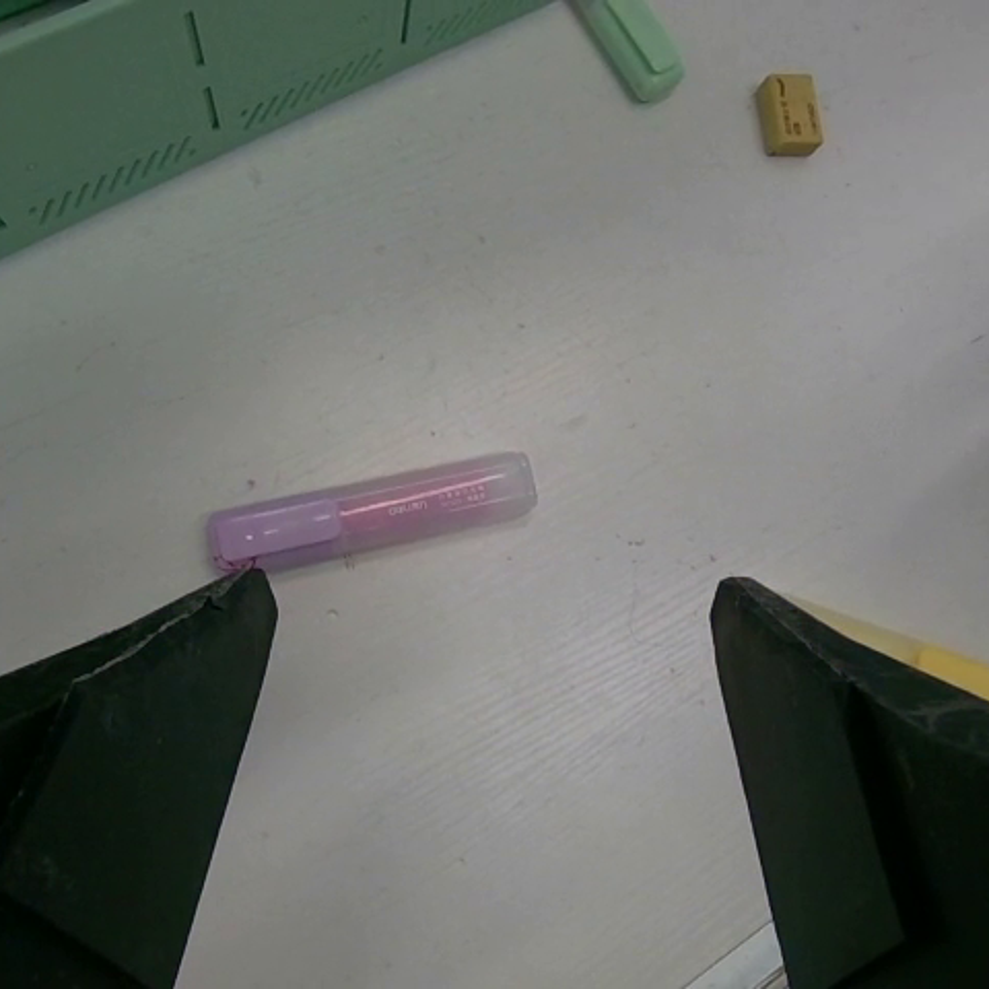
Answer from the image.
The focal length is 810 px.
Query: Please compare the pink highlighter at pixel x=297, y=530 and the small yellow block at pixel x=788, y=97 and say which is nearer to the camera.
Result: The pink highlighter.
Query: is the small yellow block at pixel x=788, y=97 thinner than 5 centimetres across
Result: Yes.
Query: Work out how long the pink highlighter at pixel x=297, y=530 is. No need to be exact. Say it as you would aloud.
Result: Eleven centimetres.
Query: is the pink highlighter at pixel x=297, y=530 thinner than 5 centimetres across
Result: Yes.
